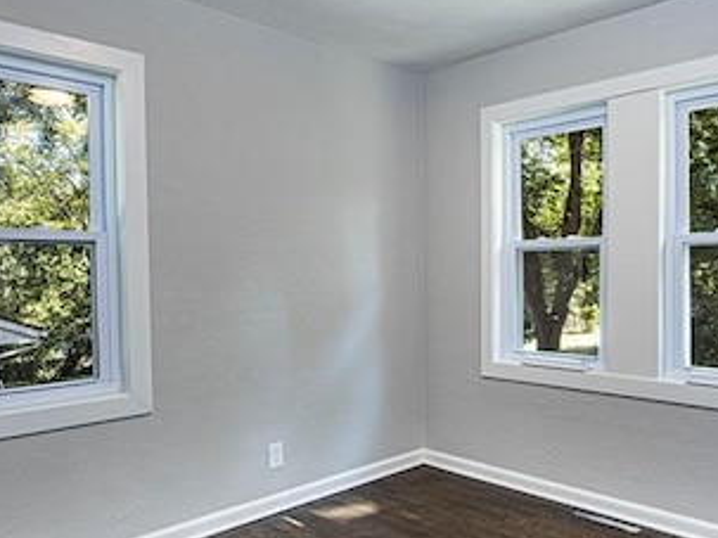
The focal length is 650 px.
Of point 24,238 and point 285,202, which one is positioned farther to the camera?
point 285,202

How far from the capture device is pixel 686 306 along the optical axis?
290cm

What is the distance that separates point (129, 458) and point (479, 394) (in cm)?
185

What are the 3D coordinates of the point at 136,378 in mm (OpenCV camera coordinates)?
(-931, 475, 3016)

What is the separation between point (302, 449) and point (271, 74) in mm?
1958

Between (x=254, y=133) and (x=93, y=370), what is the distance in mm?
1324

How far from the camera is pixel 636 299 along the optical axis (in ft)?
9.86

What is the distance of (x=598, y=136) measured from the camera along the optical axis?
330 centimetres

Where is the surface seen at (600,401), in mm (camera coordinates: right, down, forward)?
(1234, 676, 3144)

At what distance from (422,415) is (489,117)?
6.19ft

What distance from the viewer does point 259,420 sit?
11.2 feet

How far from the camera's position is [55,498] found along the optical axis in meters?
2.81

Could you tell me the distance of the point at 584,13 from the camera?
304 centimetres

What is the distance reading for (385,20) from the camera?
10.7 feet

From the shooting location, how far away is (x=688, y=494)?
2.77 m

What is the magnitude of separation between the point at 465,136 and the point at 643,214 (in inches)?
49.7

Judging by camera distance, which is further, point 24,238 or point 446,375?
point 446,375

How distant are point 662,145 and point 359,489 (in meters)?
2.43

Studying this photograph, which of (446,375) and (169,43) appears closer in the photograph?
(169,43)

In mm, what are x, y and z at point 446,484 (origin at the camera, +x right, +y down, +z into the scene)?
(517, 1232, 3666)

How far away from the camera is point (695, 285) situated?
2876mm
